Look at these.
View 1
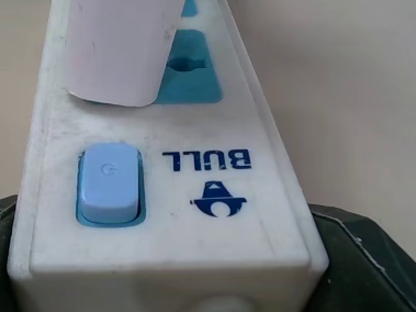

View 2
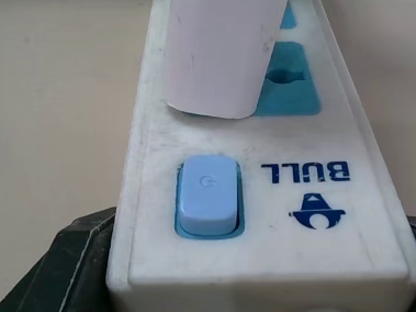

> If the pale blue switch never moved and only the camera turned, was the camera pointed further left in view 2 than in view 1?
Yes
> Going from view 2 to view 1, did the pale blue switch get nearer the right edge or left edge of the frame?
Left edge
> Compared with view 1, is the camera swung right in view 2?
No
